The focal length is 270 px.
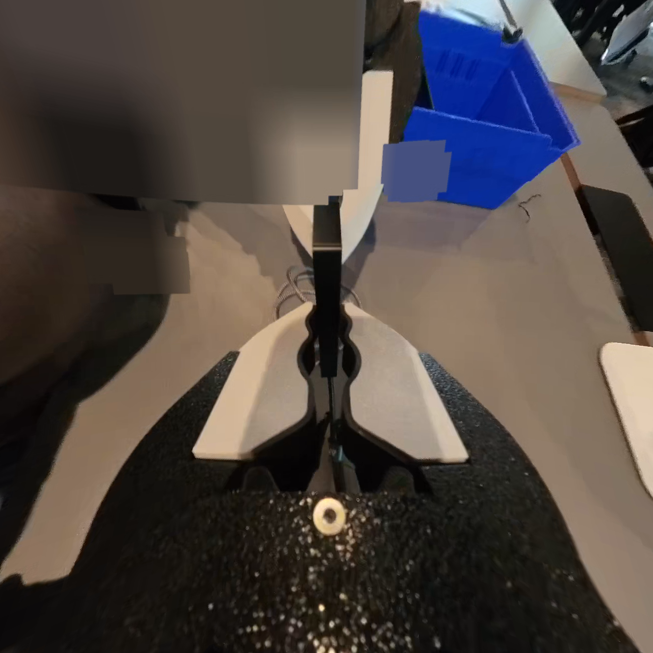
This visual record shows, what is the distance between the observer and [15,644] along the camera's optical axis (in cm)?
15.4

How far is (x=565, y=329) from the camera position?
1.042 ft

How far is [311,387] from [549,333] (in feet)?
1.137

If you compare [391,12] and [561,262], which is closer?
[391,12]

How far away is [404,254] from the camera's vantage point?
317mm

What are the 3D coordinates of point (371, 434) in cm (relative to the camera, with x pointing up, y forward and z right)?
(-2.7, 6.8, 1.1)

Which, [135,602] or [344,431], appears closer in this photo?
[135,602]

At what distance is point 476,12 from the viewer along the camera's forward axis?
0.617 m

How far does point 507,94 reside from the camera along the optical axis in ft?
1.229

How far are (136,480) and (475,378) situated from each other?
286mm

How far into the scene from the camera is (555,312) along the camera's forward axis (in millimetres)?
325

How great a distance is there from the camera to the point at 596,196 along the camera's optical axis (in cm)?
43.4

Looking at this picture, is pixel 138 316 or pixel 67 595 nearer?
pixel 67 595

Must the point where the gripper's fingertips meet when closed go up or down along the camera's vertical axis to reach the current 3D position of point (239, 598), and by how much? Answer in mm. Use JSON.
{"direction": "down", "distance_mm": 50}

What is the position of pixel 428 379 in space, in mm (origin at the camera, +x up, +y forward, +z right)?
(-16, 85, 32)

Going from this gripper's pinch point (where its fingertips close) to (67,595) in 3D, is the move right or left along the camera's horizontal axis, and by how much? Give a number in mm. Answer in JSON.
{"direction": "left", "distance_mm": 41}

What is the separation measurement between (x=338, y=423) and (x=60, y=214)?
23.6 cm

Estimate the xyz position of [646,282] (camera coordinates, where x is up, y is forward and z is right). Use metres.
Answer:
(0.061, 0.376, 0.439)

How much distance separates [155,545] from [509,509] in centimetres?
6.6

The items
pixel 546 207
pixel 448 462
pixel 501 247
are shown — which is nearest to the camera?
pixel 448 462

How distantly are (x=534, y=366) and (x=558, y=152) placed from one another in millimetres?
228

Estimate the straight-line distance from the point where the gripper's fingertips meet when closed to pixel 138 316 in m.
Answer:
0.186

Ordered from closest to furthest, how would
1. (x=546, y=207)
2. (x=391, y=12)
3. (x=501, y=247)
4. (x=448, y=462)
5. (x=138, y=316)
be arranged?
(x=448, y=462)
(x=391, y=12)
(x=138, y=316)
(x=501, y=247)
(x=546, y=207)

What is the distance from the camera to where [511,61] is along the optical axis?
37.5 cm

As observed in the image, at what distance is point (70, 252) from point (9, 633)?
8.74 inches

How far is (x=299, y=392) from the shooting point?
0.079 meters

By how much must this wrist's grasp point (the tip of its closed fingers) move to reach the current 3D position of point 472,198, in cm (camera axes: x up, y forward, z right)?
(15.7, 21.2, 18.9)
